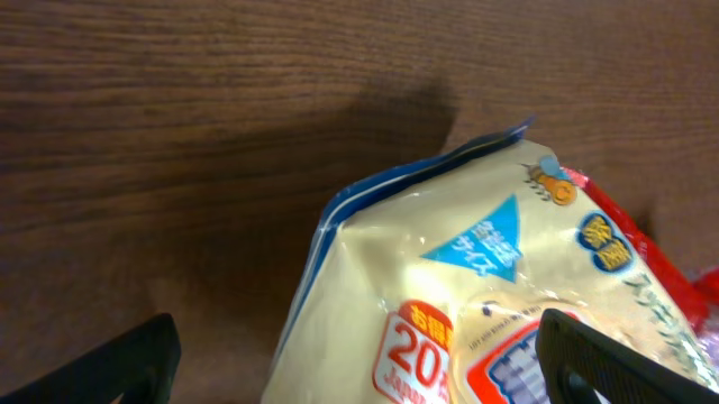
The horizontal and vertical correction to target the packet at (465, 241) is 3.0 centimetres to the right and 1.7 centimetres up.
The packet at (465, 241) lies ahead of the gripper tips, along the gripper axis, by 1.6 centimetres.
